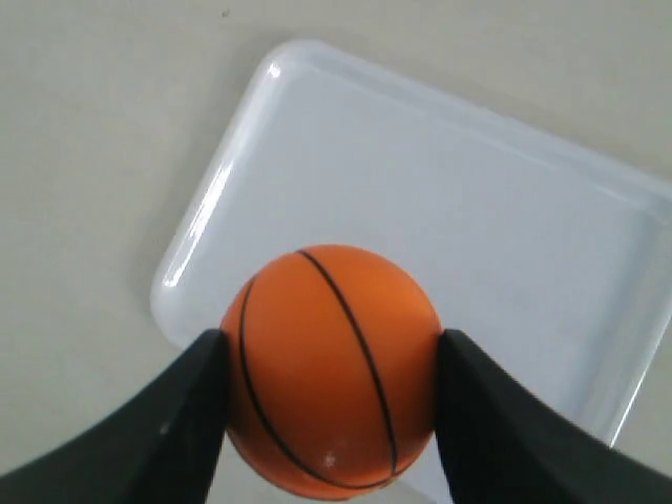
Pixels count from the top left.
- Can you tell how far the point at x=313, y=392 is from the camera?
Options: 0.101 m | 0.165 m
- 0.101 m
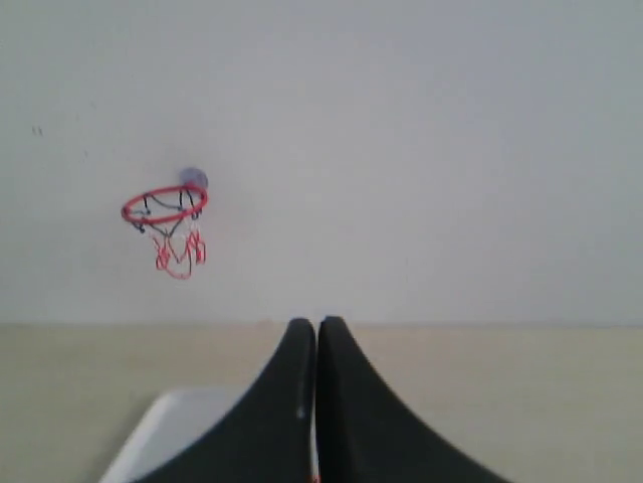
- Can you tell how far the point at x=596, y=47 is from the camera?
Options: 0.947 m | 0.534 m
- 0.534 m
